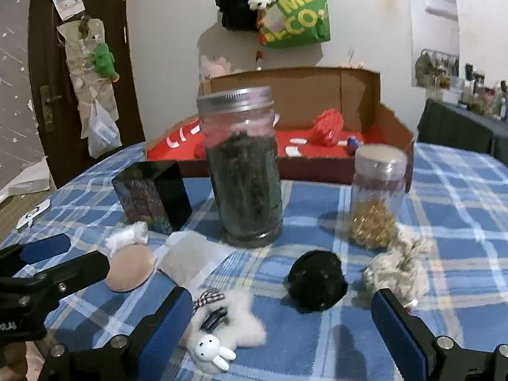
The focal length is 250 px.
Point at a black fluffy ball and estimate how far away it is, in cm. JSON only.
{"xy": [317, 275], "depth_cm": 14.0}
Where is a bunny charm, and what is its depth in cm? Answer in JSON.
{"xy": [223, 328], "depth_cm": 13.2}
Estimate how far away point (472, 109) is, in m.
0.80
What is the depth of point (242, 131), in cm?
15.4
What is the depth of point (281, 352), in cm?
12.9
